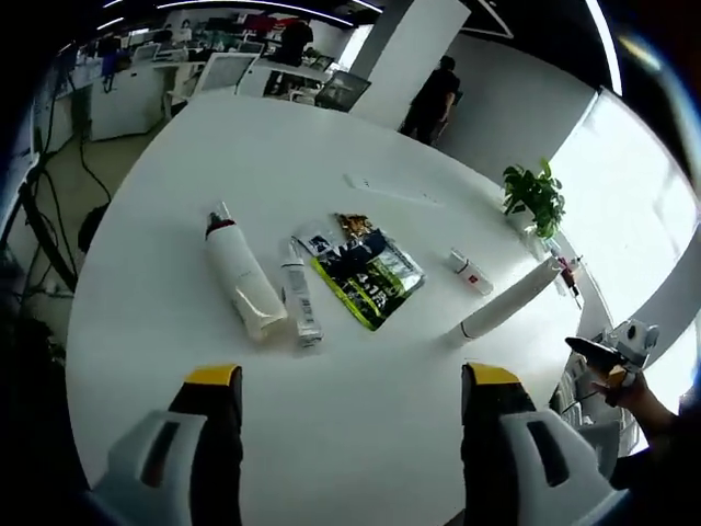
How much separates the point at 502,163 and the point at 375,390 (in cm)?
286.4

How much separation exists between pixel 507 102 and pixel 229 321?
327.8 cm

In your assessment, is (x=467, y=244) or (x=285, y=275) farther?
(x=467, y=244)

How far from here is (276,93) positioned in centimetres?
304.3

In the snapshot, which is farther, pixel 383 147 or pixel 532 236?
pixel 532 236

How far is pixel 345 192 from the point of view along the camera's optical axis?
42.8 centimetres

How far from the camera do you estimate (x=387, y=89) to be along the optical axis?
2181 mm

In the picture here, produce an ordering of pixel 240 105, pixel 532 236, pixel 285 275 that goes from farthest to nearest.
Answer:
1. pixel 532 236
2. pixel 240 105
3. pixel 285 275

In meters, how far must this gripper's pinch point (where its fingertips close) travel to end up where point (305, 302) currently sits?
0.106

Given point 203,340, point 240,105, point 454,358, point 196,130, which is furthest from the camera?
point 240,105

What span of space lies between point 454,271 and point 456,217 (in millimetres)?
243

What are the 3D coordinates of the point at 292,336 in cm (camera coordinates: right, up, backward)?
(-6.3, -7.5, -22.1)

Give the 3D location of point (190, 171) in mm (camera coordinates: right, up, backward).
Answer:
(-281, 156, -297)

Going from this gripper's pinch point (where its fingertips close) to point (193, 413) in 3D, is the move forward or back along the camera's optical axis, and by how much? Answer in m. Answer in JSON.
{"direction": "back", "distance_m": 0.069}

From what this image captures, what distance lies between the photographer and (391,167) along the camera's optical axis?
24.35 inches

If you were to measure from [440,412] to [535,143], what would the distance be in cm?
282.8

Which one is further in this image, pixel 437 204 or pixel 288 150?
pixel 437 204

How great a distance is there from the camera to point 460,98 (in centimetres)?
237.6

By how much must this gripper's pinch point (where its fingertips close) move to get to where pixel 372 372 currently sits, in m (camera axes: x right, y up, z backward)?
(0.022, -0.067, -0.105)

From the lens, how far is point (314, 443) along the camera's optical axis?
0.524 ft

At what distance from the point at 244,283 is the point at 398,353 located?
7.35 inches

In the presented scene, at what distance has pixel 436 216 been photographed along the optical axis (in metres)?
0.534

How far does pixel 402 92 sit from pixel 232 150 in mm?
2790

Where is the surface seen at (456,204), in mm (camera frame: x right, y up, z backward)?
(319, 185, -663)

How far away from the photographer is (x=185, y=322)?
17.6 centimetres

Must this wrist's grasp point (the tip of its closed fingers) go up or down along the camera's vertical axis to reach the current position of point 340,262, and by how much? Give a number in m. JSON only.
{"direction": "up", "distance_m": 0.051}

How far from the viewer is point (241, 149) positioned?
0.390m
